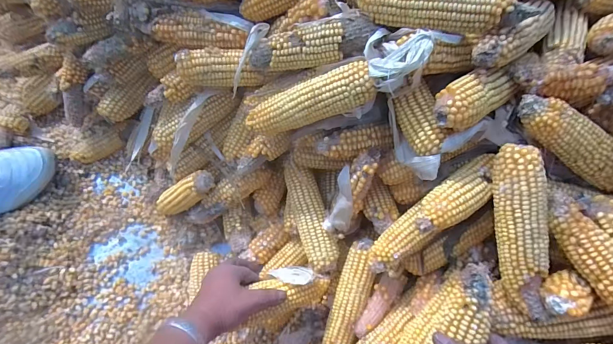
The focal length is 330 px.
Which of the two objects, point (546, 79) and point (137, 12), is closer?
point (546, 79)

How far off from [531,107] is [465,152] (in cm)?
9.5

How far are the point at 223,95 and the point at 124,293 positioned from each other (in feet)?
1.218

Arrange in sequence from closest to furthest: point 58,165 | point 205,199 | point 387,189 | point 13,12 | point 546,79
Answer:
point 546,79 → point 387,189 → point 205,199 → point 58,165 → point 13,12

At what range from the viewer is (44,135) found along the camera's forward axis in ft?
2.086

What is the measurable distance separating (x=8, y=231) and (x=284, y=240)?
437mm

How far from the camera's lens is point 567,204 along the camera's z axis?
35.0 centimetres

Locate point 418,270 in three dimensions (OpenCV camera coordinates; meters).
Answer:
(0.160, 0.142, 0.480)

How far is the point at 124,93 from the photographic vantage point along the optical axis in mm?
566

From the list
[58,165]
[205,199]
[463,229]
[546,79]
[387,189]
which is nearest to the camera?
[546,79]

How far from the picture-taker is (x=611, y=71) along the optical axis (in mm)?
341

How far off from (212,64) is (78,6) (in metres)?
0.209

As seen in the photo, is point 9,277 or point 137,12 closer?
point 137,12

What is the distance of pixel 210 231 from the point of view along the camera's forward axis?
60.6 centimetres

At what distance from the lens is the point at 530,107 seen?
35.6cm

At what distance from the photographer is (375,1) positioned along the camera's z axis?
14.41 inches

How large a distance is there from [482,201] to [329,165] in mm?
203

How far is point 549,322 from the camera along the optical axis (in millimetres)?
373

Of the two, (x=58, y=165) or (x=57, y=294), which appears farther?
(x=58, y=165)

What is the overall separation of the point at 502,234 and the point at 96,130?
2.222ft

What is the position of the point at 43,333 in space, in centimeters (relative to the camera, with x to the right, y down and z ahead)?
(-39.8, 24.6, 50.8)

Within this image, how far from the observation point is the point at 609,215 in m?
0.348

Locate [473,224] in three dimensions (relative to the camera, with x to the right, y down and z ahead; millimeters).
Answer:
(217, 68, 435)
